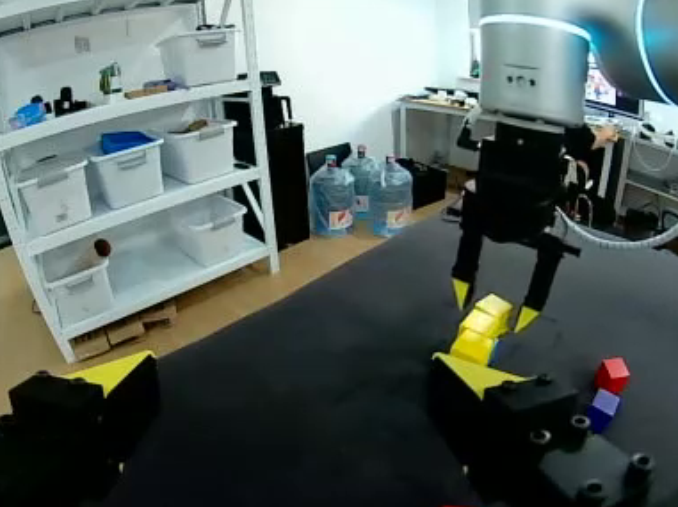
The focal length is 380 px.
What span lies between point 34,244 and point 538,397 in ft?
4.76

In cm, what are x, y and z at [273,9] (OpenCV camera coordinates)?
(-33.6, -136.7, 176.2)

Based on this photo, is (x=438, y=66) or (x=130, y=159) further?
(x=438, y=66)

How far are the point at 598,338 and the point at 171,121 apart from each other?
1856 mm

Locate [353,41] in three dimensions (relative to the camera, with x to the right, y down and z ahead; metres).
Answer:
(0.130, -1.402, 2.219)

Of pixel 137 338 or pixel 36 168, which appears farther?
pixel 137 338

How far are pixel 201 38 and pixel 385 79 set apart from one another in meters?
1.66

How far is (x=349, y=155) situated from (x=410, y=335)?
2125 millimetres

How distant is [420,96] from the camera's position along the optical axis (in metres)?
2.59

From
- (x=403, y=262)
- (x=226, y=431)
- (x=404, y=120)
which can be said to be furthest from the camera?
(x=404, y=120)

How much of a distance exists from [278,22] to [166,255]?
1431 mm

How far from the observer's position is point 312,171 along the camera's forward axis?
222.8 cm

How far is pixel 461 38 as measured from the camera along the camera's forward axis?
270.6cm

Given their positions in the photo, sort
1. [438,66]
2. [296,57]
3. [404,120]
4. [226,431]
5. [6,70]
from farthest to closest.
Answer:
1. [438,66]
2. [404,120]
3. [296,57]
4. [6,70]
5. [226,431]

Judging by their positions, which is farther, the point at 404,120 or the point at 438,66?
the point at 438,66

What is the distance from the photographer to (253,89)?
1445mm

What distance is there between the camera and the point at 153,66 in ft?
4.88

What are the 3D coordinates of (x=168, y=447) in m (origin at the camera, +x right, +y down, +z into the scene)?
(-0.155, 0.191, 0.298)

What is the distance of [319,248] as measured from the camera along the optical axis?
2.09 metres

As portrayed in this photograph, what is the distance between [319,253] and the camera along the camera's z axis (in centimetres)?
202.4

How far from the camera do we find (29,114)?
0.90m

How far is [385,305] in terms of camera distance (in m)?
0.51

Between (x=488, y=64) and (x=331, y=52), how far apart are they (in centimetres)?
219.8
